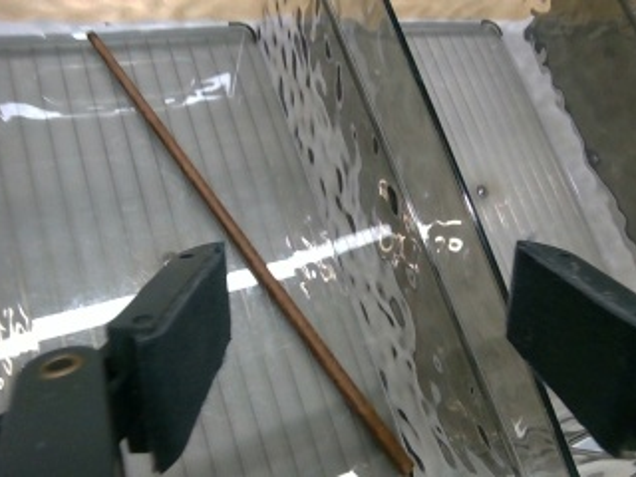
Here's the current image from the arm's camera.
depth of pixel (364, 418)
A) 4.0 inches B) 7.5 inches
B
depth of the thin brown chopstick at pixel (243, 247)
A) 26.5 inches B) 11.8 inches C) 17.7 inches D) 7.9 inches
D
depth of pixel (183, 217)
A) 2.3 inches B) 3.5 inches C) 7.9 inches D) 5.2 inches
C
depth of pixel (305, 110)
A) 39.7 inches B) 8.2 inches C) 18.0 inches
B
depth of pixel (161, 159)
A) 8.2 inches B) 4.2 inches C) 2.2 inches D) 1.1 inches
A
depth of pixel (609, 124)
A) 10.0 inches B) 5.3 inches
A
